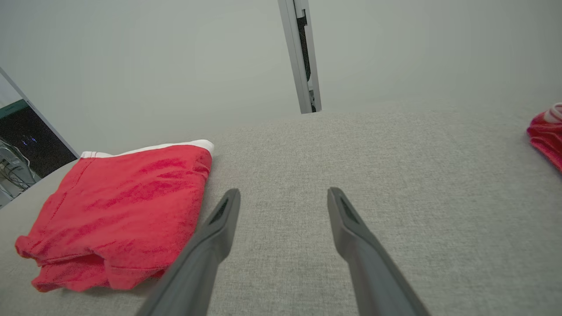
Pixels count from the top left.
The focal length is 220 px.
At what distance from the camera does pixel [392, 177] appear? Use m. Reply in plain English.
Pixel [392, 177] appears at a camera distance of 0.20 meters.

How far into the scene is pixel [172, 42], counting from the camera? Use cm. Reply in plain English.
In camera coordinates, pixel [172, 42] has a depth of 56 centimeters.

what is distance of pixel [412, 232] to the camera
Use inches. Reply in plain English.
Measured from the camera, pixel [412, 232] is 6 inches away.

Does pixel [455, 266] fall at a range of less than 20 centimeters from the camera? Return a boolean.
True

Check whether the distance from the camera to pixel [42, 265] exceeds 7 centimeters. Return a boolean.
True

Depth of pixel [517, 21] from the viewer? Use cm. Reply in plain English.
Relative to the camera, pixel [517, 21] sits at a depth of 42 centimeters.

